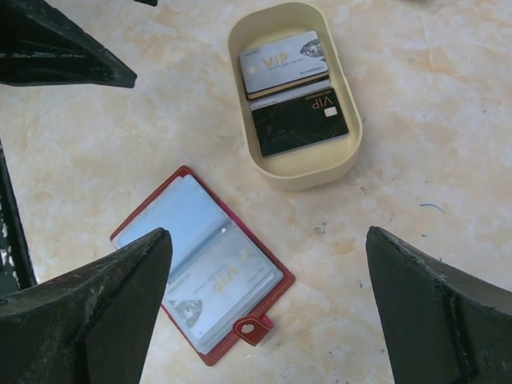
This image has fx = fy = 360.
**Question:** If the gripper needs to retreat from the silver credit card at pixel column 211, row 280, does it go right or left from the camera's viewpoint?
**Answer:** Right

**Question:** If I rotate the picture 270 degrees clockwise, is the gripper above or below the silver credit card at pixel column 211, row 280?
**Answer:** Above

